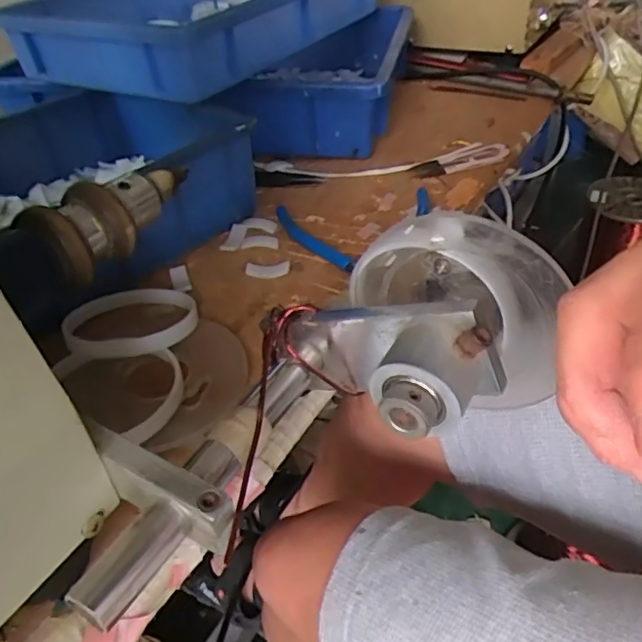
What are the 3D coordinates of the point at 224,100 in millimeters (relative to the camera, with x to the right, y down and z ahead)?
(-85, -193, 499)

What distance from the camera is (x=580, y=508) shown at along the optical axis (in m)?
0.380

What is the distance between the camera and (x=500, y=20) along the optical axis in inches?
31.38

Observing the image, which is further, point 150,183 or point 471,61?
point 471,61

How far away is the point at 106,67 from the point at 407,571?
47.4 centimetres

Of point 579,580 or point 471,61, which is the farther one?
point 471,61

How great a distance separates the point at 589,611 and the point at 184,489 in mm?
206

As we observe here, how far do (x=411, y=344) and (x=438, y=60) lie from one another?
66.7 centimetres

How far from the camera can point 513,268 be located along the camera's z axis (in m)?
0.240

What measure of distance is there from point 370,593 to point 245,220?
0.991 feet

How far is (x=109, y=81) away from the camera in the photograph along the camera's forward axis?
0.518 meters

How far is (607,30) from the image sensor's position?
2.741ft

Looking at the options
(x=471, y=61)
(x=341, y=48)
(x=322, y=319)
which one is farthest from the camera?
(x=471, y=61)

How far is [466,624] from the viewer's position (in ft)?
0.950

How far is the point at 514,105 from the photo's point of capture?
2.196ft

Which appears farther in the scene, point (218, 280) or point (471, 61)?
point (471, 61)

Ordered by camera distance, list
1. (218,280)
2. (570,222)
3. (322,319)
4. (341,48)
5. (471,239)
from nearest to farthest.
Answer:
(471,239), (322,319), (218,280), (341,48), (570,222)

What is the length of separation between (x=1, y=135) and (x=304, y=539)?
0.426 meters

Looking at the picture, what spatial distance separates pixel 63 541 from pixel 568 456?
305 mm

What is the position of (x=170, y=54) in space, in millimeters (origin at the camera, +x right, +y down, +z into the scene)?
(-120, -213, 456)

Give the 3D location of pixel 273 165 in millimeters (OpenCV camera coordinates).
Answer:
(-47, -155, 569)

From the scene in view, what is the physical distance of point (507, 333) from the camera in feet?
0.859

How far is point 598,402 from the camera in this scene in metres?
0.166
